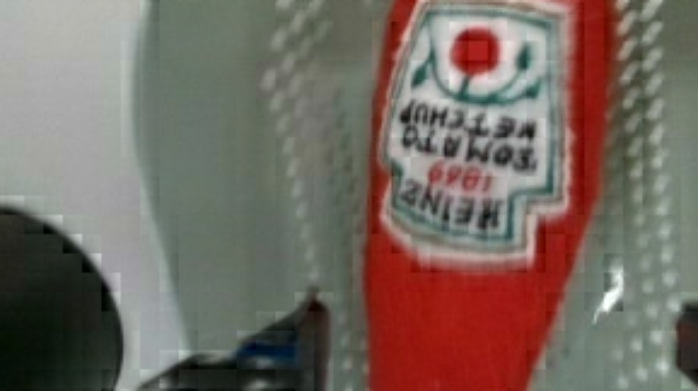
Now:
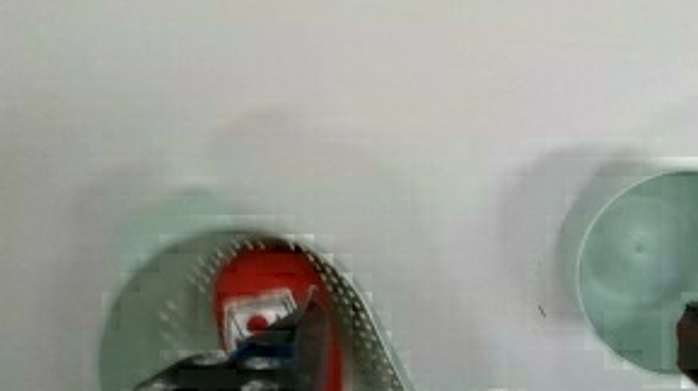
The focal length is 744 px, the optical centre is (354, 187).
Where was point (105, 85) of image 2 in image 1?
out of view
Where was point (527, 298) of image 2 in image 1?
out of view
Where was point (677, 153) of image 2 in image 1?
out of view
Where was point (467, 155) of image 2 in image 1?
out of view
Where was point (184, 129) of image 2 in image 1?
out of view
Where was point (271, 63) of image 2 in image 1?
out of view
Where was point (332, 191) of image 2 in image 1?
out of view
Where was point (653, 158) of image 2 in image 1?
out of view
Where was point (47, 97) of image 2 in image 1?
out of view
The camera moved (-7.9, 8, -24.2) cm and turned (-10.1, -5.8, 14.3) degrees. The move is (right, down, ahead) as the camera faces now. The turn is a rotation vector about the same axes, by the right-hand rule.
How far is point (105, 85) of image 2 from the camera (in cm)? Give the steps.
In image 1: out of view, so can't triangulate
Estimated depth ≈ 45.7 cm
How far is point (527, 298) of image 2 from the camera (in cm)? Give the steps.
In image 1: out of view, so can't triangulate
Estimated depth ≈ 45.6 cm
